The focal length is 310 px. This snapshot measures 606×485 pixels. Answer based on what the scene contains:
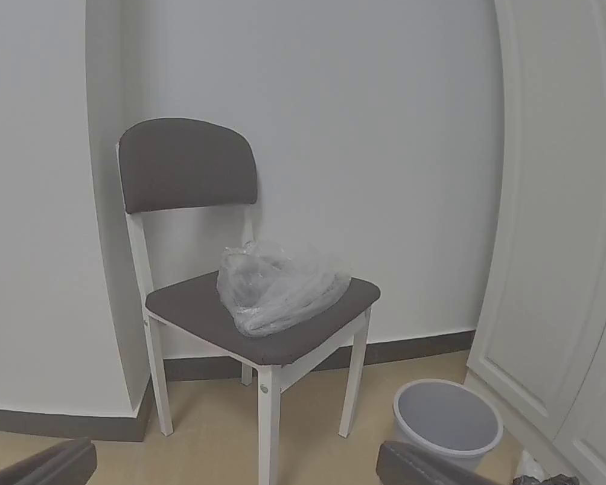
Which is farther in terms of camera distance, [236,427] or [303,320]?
[236,427]

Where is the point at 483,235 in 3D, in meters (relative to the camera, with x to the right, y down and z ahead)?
(0.693, -0.043, 1.161)

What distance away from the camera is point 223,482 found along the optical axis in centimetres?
57.9

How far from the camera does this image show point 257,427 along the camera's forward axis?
77.6 cm

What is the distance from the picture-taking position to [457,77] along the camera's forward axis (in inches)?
39.32

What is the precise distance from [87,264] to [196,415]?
549 millimetres

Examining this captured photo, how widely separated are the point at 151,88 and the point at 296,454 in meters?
1.057

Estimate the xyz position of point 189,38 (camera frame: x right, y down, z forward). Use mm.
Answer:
(-284, -577, 761)

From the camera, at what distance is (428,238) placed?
43.10 inches

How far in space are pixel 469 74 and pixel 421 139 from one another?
0.328 m

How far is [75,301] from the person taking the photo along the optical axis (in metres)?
0.553

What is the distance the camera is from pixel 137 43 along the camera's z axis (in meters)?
0.723

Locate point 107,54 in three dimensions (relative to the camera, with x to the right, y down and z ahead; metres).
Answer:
(-0.429, -0.468, 0.596)

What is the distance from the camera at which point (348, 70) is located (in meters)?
0.900

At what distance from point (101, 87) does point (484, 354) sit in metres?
1.284

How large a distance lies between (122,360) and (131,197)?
1.260 feet

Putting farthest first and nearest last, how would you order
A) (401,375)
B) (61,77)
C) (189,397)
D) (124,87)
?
1. (401,375)
2. (189,397)
3. (124,87)
4. (61,77)

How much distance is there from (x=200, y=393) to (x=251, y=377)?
0.597 ft

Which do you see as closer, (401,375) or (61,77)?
(61,77)

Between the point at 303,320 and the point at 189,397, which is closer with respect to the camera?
the point at 303,320

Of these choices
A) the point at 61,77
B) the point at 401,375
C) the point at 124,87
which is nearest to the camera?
the point at 61,77

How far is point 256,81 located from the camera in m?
0.837

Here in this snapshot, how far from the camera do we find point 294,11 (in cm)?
82.3
